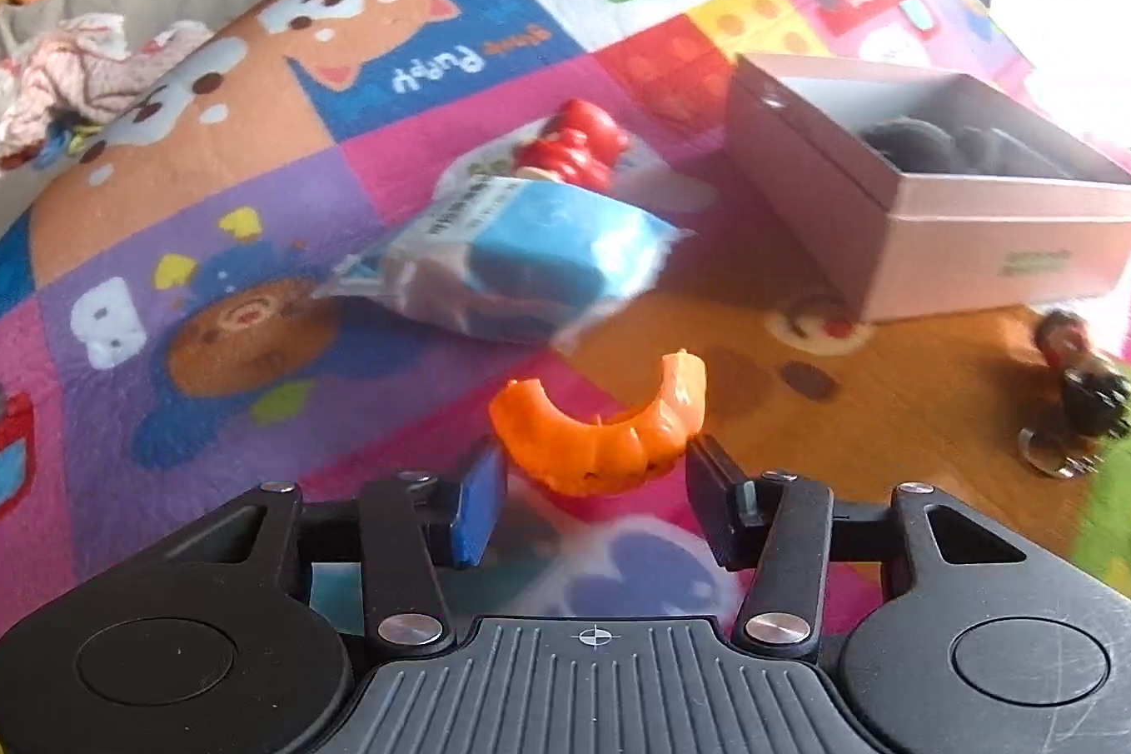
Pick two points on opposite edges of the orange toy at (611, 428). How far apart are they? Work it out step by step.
Physical span ≈ 4.6 cm
Endpoints: (504, 448), (704, 411)
Span in the image = √((704 − 504)² + (448 − 411)²) = 203 px
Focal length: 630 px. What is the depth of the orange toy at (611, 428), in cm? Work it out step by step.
Distance = focal length × physical span / span in the image = 630 × 4.6 / 203 = 14.3 cm
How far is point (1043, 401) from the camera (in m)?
0.206
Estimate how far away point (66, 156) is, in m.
0.651
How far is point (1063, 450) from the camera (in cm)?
18.5
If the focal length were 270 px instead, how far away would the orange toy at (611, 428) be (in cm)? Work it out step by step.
Distance = focal length × physical span / span in the image = 270 × 4.6 / 203 = 6.1 cm
